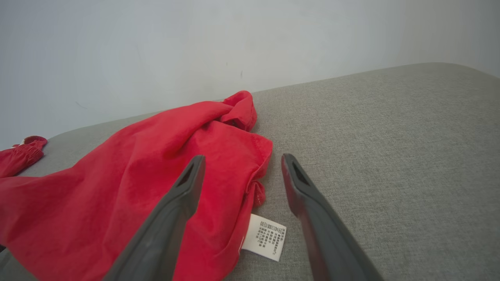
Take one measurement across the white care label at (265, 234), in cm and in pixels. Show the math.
Physical size: about 2.6 cm
Opposite edges: (258, 254), (271, 220)
Size in pixels = sqrt((271 - 258)^2 + (254 - 220)^2) = 36 px
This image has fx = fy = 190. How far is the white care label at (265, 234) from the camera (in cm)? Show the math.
Distance = focal length * physical size / size in pixels = 190 * 2.6 / 36 = 13.7 cm
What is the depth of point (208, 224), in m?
0.140
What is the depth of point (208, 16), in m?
0.449
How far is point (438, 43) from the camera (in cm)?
43.9
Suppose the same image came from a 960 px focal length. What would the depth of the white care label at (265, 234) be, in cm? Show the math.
Distance = focal length * physical size / size in pixels = 960 * 2.6 / 36 = 69.3 cm
